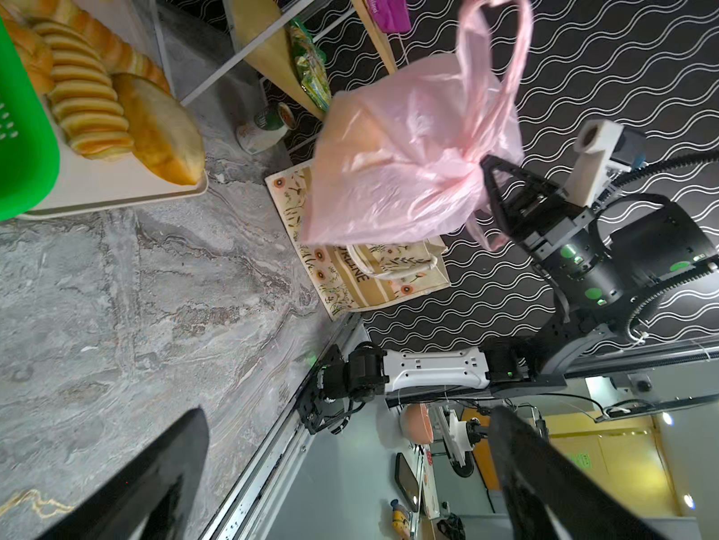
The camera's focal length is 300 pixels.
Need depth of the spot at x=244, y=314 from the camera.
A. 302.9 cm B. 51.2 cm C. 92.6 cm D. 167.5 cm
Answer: B. 51.2 cm
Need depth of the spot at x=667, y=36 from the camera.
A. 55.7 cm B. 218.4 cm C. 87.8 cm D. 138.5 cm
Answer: A. 55.7 cm
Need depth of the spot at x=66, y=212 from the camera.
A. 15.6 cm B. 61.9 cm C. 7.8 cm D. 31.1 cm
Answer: D. 31.1 cm
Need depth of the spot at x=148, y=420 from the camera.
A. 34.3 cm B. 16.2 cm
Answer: A. 34.3 cm
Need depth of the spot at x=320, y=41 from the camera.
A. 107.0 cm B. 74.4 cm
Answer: B. 74.4 cm
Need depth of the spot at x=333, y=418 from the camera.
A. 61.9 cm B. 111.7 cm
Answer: A. 61.9 cm
